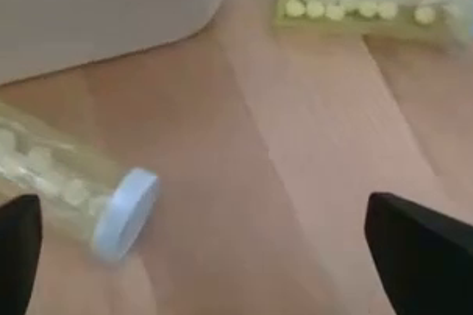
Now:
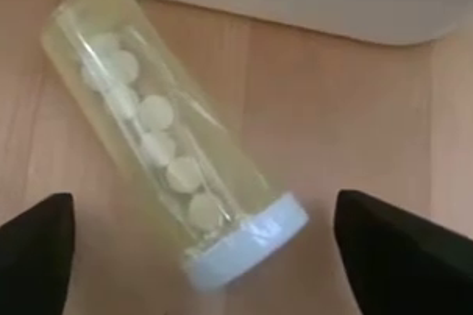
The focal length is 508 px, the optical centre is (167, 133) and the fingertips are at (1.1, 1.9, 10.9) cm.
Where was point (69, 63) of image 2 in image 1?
out of view
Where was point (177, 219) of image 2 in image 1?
[80, 222]
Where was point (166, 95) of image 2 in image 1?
[40, 147]
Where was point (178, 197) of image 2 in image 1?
[75, 208]
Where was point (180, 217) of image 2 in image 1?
[80, 221]
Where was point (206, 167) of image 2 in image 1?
[85, 180]
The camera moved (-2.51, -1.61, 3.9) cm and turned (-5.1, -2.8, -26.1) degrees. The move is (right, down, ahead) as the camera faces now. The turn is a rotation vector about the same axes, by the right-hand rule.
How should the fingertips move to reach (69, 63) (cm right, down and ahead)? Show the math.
Same point in image 1: out of view, so can't triangulate
Depth ≈ 10.8 cm
Right of the camera = (x − centre x) × depth ÷ focal length = (69 − 167) × 10.8 ÷ 508 = -2.1 cm
Down from the camera = (y − centre y) × depth ÷ focal length = (63 − 133) × 10.8 ÷ 508 = -1.5 cm
From the fingertips = (right, down, depth) − fingertips = (-2.1, -1.5, 10.8) − (1.1, 1.9, 10.9) = (-3.2, -3.4, -0.1) cm
Between the fingers? no
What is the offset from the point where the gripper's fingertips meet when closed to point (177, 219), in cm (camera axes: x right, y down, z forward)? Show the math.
Same point in image 1: (80, 222)
Lens distortion: small
Corrected for the turn = (80, 222) rotated by (5.1, 2.8, 26.1) degrees = (85, 136)
Parallax in x = 85 − 177 = -92 px
Pixels from centre = 85 − 167 = -82 px
Depth = (focal length × move right − pixels from centre × move ahead) ÷ parallax = (508 × (-2.51) − (-82) × 3.9) ÷ (-92) = (-1275.08 − (-319.8)) ÷ (-92) = -955.28 ÷ (-92) = 10.4 cm
Right of the camera = (x − centre x) × depth ÷ focal length = (177 − 167) × 10.4 ÷ 508 = 0.2 cm
Down from the camera = (y − centre y) × depth ÷ focal length = (219 − 133) × 10.4 ÷ 508 = 1.8 cm
From the fingertips = (right, down, depth) − fingertips = (0.2, 1.8, 10.4) − (1.1, 1.9, 10.9) = (-0.9, -0.1, -0.5) cm
Between the fingers? yes
